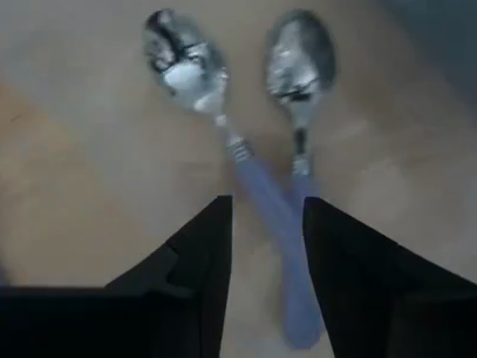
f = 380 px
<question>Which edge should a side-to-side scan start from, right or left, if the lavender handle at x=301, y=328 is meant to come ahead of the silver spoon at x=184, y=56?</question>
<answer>right</answer>
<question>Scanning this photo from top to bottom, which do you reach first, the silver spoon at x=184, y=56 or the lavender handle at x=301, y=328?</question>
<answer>the silver spoon</answer>
